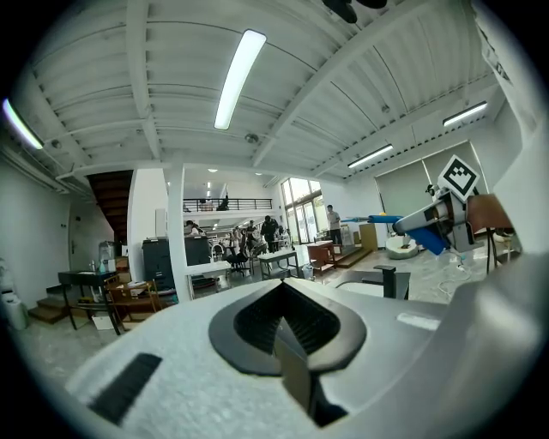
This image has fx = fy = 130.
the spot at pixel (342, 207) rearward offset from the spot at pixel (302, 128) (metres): 3.05
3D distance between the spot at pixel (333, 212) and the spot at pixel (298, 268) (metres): 2.68
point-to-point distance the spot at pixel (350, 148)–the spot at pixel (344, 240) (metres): 3.27
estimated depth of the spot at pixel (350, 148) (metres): 2.73
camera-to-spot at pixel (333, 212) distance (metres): 4.41
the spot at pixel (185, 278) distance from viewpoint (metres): 1.54
